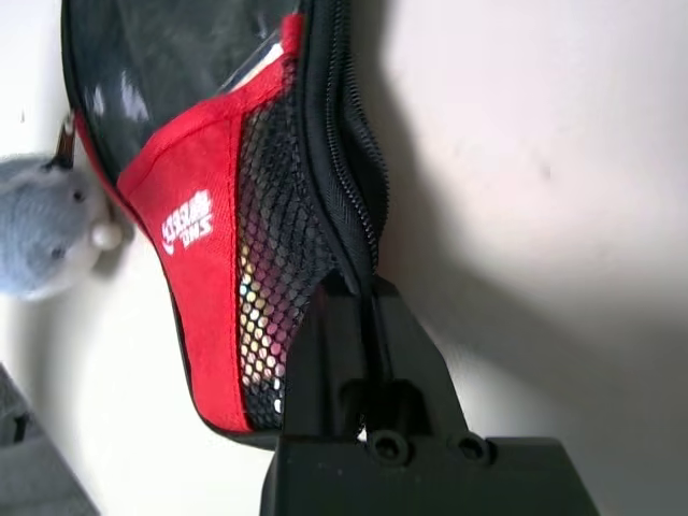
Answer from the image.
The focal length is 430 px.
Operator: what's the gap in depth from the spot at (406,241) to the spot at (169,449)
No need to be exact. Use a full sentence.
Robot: The depth of the spot at (169,449) minus the depth of the spot at (406,241) comes out to 11 cm.
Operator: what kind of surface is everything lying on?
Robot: a plain white surface
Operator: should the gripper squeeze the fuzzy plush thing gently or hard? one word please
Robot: gently
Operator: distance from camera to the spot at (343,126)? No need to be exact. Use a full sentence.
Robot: The spot at (343,126) is at a depth of 13 cm.
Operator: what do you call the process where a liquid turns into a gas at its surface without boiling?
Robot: evaporation
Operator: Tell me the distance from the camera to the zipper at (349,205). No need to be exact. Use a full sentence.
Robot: The scene depth at the zipper at (349,205) is 12 cm.
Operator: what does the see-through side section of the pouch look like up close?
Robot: it's a black mesh with lots of small holes, and something colourful shows through it.
